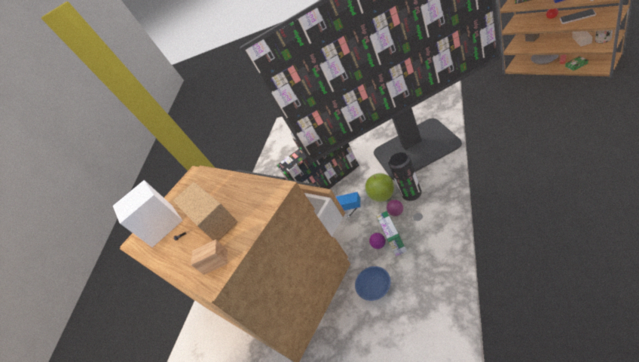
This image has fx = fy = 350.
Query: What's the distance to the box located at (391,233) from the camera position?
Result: It's 79.0 cm away.
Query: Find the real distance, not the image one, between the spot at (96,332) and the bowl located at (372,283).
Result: Looks like 240.8 cm.
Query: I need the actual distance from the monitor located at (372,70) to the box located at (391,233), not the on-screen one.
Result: Somewhere around 39.0 cm.
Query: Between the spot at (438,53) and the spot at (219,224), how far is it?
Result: I'd say 65.7 cm.
